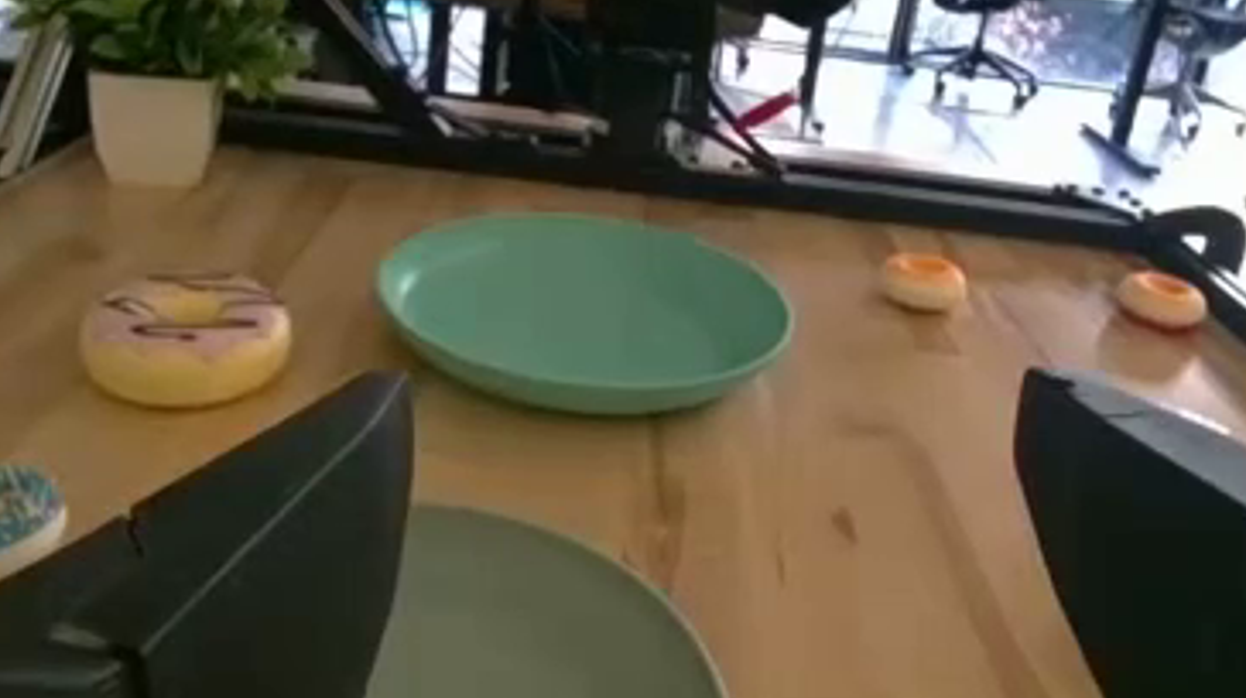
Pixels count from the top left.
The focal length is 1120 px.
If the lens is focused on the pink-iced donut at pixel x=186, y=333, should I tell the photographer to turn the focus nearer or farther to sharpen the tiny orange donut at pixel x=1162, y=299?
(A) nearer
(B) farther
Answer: B
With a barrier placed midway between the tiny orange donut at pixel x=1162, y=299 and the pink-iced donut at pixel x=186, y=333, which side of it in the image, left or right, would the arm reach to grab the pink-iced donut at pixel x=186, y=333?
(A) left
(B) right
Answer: A
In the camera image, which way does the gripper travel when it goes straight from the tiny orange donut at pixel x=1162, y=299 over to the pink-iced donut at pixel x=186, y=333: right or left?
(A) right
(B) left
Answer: B
